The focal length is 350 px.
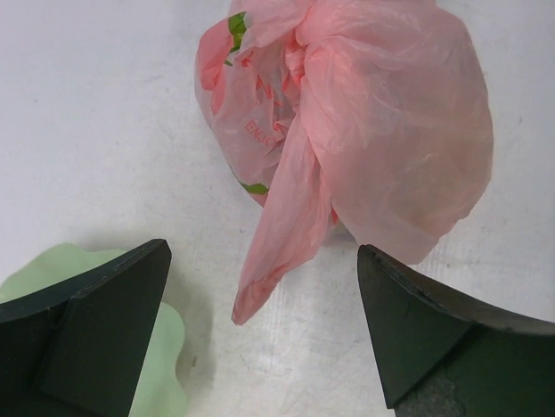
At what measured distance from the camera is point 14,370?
0.207 feet

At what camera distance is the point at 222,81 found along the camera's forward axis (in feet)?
0.702

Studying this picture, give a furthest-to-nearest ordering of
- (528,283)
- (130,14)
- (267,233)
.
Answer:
(130,14), (528,283), (267,233)

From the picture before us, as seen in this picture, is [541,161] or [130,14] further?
[130,14]

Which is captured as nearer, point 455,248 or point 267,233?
point 267,233

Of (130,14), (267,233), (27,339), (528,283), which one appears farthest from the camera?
(130,14)

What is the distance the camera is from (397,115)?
184 mm

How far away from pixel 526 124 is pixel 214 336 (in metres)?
0.377

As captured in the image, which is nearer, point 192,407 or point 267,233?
point 267,233

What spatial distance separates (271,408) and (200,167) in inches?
10.29

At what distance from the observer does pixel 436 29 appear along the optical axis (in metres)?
0.178

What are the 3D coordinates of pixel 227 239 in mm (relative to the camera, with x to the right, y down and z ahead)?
(-53, 33, 375)

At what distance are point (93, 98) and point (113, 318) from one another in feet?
1.311

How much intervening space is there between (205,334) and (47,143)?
30.3cm

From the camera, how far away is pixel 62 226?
410 millimetres

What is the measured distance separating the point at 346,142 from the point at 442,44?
0.234 ft

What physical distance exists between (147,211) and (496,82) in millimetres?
388

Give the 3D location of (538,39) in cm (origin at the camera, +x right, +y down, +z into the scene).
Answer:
(25.6, -16.5, 34.3)

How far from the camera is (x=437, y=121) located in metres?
0.193

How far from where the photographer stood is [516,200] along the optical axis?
332mm

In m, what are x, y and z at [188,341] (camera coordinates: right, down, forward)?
(-0.095, 0.142, 0.370)

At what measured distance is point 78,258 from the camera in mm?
344

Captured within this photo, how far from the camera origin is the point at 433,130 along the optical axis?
0.635ft
